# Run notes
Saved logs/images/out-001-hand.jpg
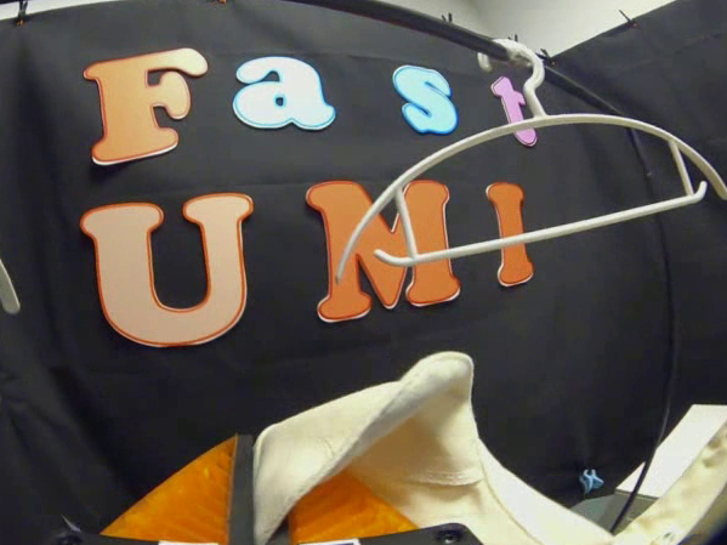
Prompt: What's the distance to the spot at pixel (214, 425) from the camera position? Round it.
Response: 65 cm

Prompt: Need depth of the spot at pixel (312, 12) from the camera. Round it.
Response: 86 cm

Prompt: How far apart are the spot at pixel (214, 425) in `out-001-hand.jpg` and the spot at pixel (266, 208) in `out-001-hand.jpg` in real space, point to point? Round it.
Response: 49 cm

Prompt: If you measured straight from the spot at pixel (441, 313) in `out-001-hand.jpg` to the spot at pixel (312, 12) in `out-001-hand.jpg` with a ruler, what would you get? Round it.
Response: 96 cm

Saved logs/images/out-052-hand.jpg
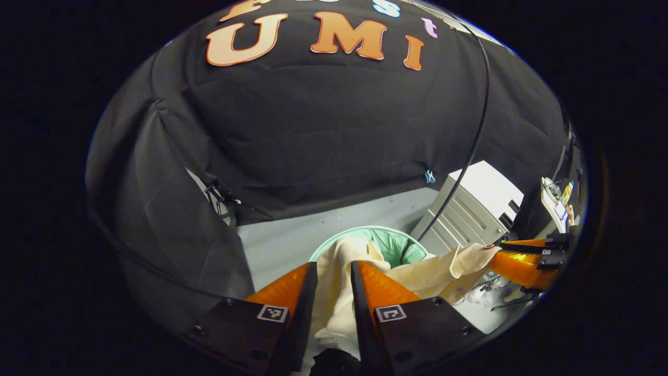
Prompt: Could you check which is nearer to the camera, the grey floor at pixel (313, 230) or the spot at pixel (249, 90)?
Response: The spot at pixel (249, 90)

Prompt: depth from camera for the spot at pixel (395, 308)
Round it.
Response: 6 cm

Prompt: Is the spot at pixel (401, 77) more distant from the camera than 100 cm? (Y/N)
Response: N

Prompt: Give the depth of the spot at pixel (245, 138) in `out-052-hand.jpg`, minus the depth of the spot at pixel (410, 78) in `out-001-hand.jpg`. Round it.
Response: -29 cm

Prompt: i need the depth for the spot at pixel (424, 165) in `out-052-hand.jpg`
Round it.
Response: 100 cm

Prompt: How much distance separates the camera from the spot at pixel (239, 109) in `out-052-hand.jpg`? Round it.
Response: 52 cm

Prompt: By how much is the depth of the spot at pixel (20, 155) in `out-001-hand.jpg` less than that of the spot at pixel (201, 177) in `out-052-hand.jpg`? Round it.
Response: 11 cm

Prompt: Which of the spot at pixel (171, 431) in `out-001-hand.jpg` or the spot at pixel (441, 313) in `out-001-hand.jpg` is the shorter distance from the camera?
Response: The spot at pixel (171, 431) in `out-001-hand.jpg`

